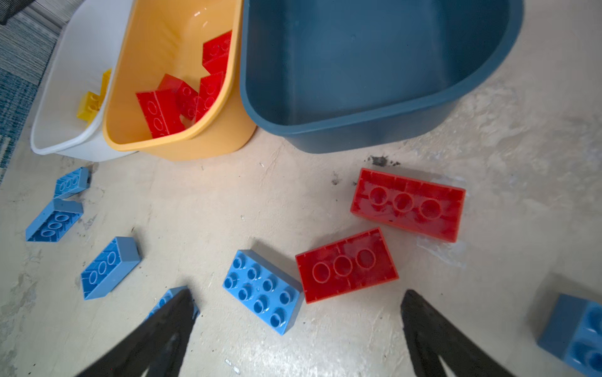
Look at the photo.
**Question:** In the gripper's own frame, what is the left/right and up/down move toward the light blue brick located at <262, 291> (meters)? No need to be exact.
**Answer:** left 0.03 and down 0.06

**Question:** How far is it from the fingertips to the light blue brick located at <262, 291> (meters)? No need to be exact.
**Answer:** 0.08

